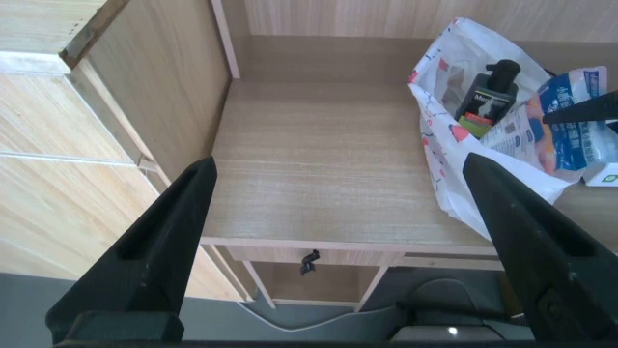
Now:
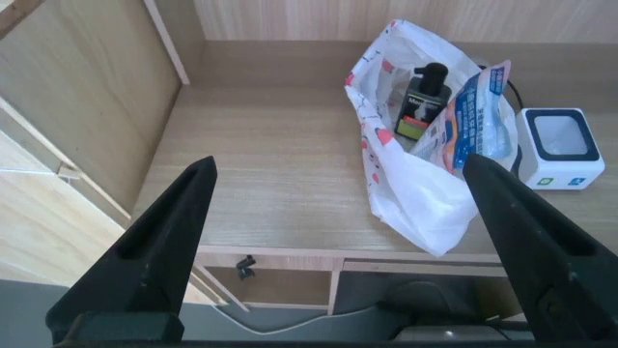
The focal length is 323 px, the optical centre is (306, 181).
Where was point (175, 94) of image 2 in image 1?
[226, 88]
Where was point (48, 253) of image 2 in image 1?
[91, 248]
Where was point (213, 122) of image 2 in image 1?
[268, 116]
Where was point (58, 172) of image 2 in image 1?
[139, 164]
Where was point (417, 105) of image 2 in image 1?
[483, 102]
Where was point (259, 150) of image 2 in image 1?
[318, 145]
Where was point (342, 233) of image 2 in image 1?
[411, 228]
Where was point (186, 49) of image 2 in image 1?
[238, 43]
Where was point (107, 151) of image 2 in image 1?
[176, 143]
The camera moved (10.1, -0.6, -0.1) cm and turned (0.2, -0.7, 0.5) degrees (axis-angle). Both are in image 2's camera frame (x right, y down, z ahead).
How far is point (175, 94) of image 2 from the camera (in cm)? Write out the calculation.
Same point in image 1: (226, 88)
Lens distortion: small
Without the rotation = (226, 88) rotated by (-0.2, 0.7, -0.5) degrees = (229, 90)
Disparity in x = 229 - 175 = 54 px
Pixels from centre = 229 - 306 = -77 px
Depth = (focal length * move right - pixels from centre * move ahead) / disparity = (323 * 10.1 - (-77) * (-0.1)) / 54 = (3262.3 - 7.7) / 54 = 3254.6 / 54 = 60.3 cm
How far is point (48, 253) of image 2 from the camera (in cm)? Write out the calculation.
Same point in image 1: (91, 248)
Lens distortion: small
Without the rotation = (91, 248) rotated by (-0.2, 0.7, -0.5) degrees = (97, 250)
Disparity in x = 97 - 48 = 49 px
Pixels from centre = 97 - 306 = -209 px
Depth = (focal length * move right - pixels from centre * move ahead) / disparity = (323 * 10.1 - (-209) * (-0.1)) / 49 = (3262.3 - 20.9) / 49 = 3241.4 / 49 = 66.2 cm
